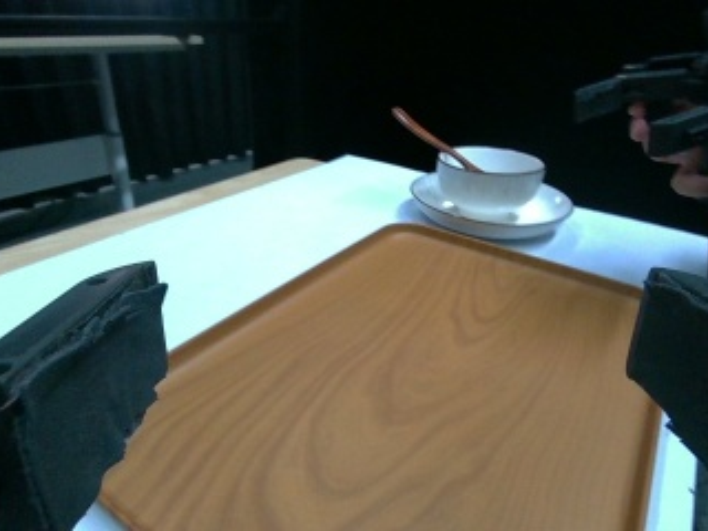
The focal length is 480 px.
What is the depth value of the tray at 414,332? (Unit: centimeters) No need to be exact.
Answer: 35
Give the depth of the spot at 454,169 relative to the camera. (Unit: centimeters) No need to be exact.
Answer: 50
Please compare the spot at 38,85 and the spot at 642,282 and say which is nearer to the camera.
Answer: spot at 642,282
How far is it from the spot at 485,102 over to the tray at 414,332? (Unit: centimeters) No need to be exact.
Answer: 64
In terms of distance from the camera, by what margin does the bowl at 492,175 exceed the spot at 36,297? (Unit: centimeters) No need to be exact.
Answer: 11
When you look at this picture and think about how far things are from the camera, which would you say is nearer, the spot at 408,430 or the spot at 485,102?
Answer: spot at 408,430
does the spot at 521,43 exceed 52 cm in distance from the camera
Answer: yes
